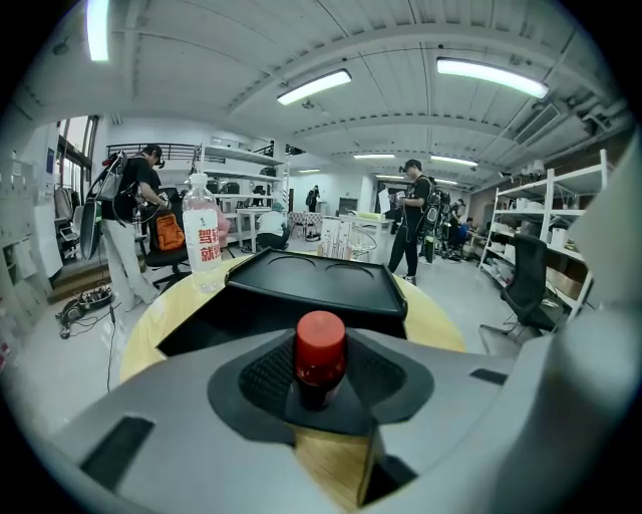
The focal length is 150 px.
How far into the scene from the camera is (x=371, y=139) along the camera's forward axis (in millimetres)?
3361

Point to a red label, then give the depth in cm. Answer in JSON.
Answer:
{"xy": [202, 232], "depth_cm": 22.3}

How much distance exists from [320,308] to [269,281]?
0.083m

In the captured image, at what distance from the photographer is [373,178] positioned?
14.687ft

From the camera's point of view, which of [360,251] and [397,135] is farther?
[397,135]

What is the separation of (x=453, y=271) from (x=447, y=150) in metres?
3.265

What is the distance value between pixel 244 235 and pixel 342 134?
11.419 ft

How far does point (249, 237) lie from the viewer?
9.045ft

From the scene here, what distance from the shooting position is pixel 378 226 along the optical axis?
1687 millimetres

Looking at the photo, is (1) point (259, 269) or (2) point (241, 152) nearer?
(1) point (259, 269)

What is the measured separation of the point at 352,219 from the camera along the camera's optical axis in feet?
6.246

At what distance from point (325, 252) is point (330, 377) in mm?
381

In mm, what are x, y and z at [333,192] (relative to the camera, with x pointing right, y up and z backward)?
(396, 2129, -4784)

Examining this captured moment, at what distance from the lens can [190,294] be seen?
0.798 feet

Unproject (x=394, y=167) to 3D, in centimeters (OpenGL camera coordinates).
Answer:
(240.1, 293.6, -427.3)

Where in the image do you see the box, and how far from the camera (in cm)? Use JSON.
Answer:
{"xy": [313, 285], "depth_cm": 20.9}

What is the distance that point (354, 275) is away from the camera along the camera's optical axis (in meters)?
0.247

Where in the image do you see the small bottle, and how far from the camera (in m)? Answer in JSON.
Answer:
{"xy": [319, 356], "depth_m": 0.084}

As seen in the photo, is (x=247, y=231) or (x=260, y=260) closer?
(x=260, y=260)

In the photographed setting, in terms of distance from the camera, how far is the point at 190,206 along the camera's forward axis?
206 mm
